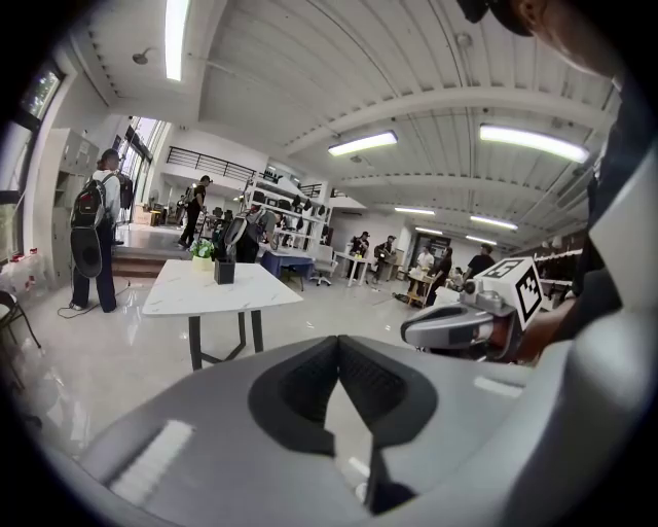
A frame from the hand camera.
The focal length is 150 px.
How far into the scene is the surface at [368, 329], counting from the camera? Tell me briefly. That's 2.11 m.
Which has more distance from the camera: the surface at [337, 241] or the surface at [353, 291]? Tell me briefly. Looks like the surface at [337, 241].
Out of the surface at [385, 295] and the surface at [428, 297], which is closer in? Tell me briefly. That would be the surface at [428, 297].
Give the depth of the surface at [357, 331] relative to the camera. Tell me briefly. Approximately 1.99 m.
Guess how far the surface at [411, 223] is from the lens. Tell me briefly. Roughly 5.46 m.
